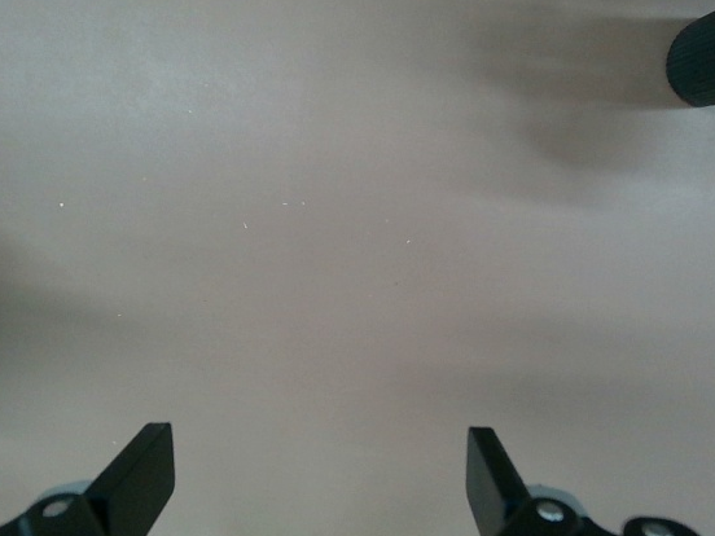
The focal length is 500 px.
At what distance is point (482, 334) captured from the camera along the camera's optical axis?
614mm

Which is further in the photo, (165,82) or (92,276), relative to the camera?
(92,276)

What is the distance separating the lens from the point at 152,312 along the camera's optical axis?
0.616 m

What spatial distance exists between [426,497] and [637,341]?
1.088ft

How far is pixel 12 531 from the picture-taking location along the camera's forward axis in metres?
0.105

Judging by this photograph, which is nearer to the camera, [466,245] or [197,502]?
[466,245]

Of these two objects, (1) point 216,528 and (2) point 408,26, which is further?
(1) point 216,528

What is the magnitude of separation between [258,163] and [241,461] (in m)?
0.379

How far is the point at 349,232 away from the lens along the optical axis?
593mm

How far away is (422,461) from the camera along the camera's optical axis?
646 mm

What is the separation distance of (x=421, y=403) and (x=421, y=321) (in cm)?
10.6

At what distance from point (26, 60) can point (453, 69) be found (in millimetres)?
488

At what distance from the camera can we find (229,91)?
56.6 centimetres

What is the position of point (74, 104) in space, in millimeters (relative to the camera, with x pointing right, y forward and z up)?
(-327, 572, 190)

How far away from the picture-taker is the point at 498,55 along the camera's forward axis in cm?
55.4

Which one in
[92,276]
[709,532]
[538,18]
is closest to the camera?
[538,18]

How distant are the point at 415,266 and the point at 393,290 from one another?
40mm

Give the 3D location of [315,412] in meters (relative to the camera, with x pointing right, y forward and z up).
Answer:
(-0.053, 0.636, -0.182)

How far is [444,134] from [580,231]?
0.650ft

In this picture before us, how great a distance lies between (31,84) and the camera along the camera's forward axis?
568 mm

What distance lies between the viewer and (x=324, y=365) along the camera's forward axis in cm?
62.4

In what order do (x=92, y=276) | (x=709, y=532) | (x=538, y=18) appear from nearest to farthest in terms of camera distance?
1. (x=538, y=18)
2. (x=92, y=276)
3. (x=709, y=532)

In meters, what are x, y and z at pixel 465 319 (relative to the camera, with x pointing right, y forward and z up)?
(0.131, 0.611, -0.062)
